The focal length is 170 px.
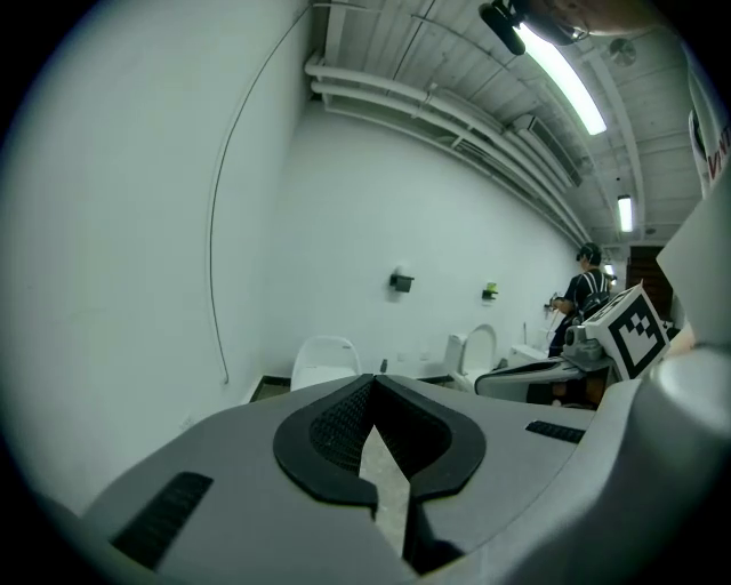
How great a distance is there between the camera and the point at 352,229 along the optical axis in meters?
1.334

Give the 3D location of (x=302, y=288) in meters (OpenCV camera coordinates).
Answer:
(-0.532, -0.018, 1.299)

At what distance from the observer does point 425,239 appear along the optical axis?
1.490 metres

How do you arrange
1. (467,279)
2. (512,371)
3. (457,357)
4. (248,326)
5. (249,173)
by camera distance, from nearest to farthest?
(512,371) → (249,173) → (248,326) → (457,357) → (467,279)

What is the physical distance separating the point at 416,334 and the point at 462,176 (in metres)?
1.707

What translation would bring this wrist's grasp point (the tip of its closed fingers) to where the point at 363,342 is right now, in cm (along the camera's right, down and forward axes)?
(-6.4, 39.5, 135.8)

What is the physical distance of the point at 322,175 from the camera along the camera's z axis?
48.21 inches

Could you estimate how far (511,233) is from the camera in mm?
1760

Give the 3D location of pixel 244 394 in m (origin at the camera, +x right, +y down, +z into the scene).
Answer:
(-0.842, 0.701, 0.911)

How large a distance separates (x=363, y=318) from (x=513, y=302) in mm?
1983

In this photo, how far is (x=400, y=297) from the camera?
1.498 m

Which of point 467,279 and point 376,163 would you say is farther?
point 467,279

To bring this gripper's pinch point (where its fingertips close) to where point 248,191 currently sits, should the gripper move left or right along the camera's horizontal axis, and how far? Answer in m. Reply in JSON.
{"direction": "left", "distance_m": 0.652}

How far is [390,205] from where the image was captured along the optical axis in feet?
4.524

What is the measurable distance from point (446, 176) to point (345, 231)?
46.18 inches

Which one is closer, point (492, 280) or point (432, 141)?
point (432, 141)

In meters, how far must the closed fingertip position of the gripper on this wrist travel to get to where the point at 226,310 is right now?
0.946

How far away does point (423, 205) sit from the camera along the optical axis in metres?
1.448

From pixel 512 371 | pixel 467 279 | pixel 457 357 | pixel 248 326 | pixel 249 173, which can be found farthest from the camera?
pixel 467 279

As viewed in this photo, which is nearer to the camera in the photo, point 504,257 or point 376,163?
point 376,163

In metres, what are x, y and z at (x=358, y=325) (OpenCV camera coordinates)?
(-0.103, 0.290, 1.440)

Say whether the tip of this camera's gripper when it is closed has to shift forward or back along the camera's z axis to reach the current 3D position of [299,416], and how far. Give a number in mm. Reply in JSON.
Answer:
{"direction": "back", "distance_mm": 51}

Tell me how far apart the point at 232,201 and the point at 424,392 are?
96.3 cm

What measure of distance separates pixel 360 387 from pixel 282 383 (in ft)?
5.386

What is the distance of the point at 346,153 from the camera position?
4.064 feet

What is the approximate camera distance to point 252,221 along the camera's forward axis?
872 millimetres

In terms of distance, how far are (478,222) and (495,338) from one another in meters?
1.200
